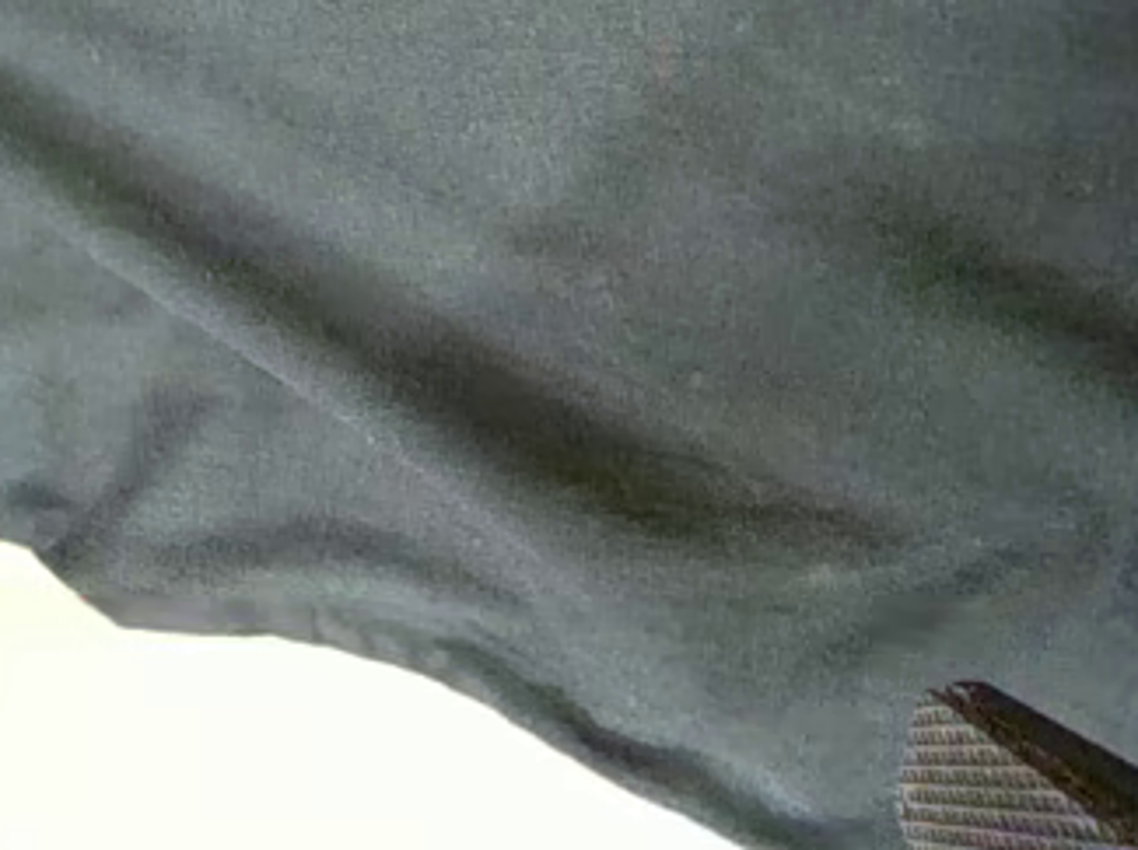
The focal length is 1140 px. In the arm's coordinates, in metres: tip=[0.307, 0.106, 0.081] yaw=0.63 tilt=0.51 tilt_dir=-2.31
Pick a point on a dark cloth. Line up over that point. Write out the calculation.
Dark cloth: pixel (653, 201)
Going straight down, the gripper lands at: (718, 290)
Gap right in the picture ≈ -0.011 m
Gap up in the picture ≈ 0.012 m
Picture right, in the arm's axes = (cos(yaw), sin(yaw)) = (cos(0.63), sin(0.63)) = (0.808, 0.589)
Picture up, in the arm's axes = (-sin(yaw), cos(yaw)) = (-0.589, 0.808)
Move = gap right · picture right + gap up · picture up = -0.011 · (0.808, 0.589) + 0.012 · (-0.589, 0.808) = (-0.016, 0.003) m
Goal = tip + move = (0.307, 0.106) + (-0.016, 0.003) = (0.291, 0.109) m
Distance to move = √((-0.016)² + 0.003²) = 0.016 m
Already lined up (within 0.02 m)? 0.016 < 0.02, so yes
